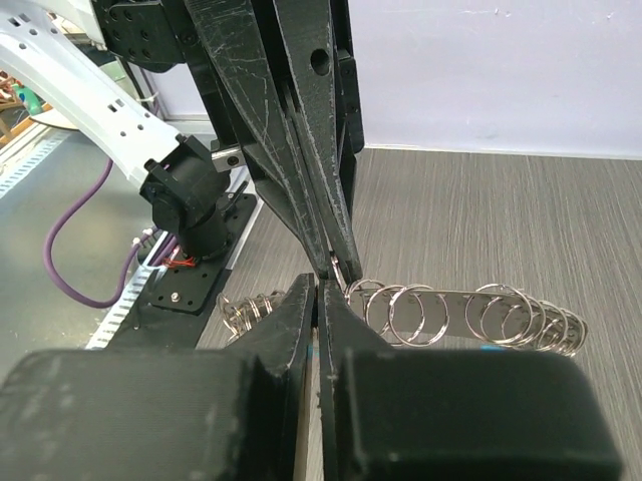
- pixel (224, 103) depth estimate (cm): 17.3
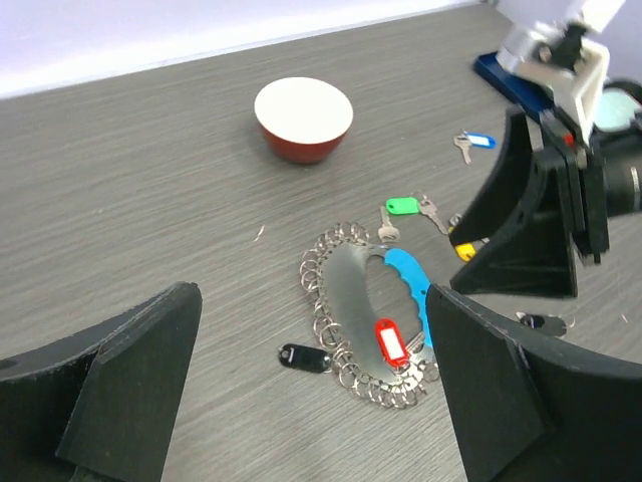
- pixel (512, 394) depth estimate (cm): 8.5
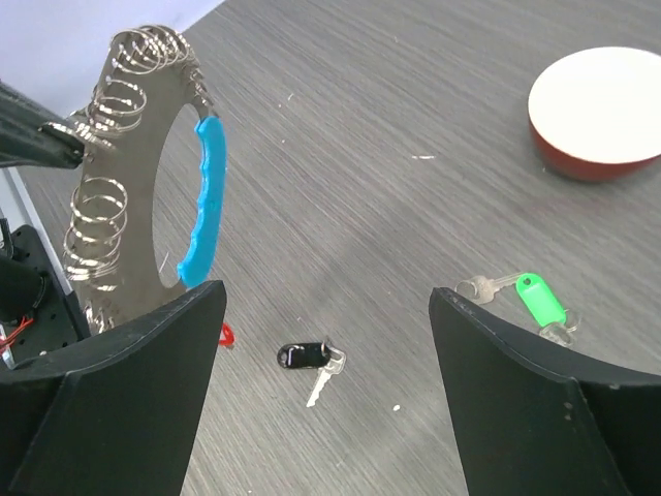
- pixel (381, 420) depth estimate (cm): 31.8
